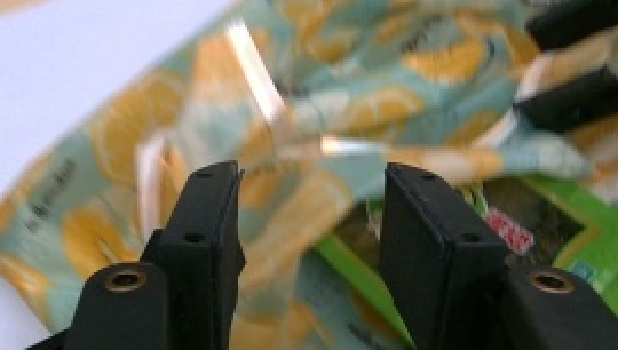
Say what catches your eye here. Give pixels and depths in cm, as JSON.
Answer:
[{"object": "fabric", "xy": [298, 90], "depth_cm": 23.0}, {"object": "packet", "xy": [593, 243], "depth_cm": 20.2}]

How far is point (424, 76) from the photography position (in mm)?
235

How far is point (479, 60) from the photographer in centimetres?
24.3

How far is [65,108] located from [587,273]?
0.852 ft

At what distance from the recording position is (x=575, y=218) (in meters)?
0.21

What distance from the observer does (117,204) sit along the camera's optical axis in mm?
199

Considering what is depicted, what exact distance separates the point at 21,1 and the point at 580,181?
36.3 centimetres

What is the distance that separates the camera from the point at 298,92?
228 mm

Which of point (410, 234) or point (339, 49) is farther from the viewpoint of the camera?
point (339, 49)

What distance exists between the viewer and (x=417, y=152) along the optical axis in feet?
0.69

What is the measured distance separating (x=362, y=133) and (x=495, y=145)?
5.6cm

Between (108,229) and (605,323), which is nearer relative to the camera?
(605,323)

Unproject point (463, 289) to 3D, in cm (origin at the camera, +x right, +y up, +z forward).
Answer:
(2.5, -1.8, 8.0)

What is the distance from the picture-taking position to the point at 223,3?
315 millimetres

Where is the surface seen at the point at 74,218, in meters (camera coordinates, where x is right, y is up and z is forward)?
(-0.092, -0.017, 0.188)

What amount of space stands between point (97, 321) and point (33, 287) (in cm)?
14.0

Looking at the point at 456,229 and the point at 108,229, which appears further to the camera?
the point at 108,229

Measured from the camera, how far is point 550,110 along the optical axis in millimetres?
218
